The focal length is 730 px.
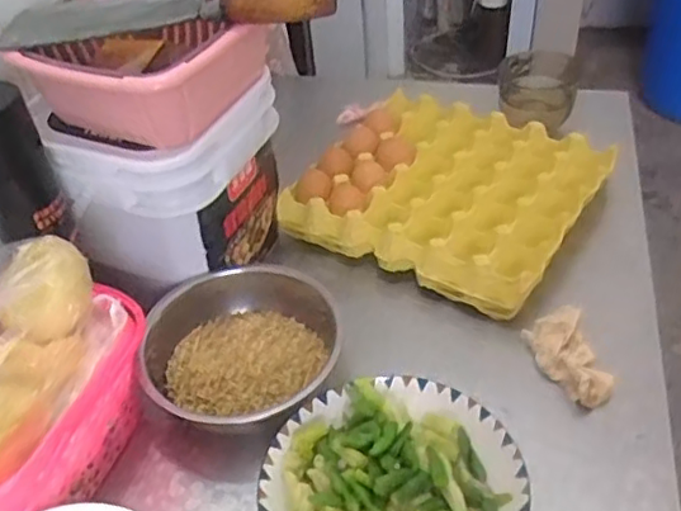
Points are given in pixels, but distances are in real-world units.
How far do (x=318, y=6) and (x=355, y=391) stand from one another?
322 mm

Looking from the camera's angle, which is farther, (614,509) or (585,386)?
(585,386)

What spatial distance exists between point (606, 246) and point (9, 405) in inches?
23.45

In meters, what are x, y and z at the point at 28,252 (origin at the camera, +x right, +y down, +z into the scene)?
(-0.254, -0.002, 0.596)

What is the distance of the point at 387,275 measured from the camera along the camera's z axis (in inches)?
30.98

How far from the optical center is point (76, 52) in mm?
707

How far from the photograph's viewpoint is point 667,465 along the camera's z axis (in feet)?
1.965

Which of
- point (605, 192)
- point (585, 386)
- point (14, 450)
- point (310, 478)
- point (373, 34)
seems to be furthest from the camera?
point (373, 34)

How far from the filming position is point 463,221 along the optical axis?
30.17 inches

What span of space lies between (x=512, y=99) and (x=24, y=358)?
674 mm

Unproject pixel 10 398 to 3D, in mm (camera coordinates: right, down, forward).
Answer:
(-239, 104, 530)

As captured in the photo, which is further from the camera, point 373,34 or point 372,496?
point 373,34

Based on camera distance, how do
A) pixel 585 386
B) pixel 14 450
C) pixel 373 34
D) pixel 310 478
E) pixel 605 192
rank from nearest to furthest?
pixel 14 450
pixel 310 478
pixel 585 386
pixel 605 192
pixel 373 34

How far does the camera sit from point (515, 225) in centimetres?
75.0

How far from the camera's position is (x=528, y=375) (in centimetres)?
68.5

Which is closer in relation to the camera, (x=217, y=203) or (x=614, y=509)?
(x=614, y=509)

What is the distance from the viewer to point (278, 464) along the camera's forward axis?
0.587 meters

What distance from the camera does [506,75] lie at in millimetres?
1002

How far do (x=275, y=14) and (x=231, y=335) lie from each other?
0.299 metres

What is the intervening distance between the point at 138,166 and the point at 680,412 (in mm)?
1360

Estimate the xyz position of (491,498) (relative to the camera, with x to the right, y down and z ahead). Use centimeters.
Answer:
(11.4, 18.4, 55.6)

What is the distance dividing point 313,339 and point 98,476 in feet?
0.735

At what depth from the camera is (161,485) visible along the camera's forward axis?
24.44 inches
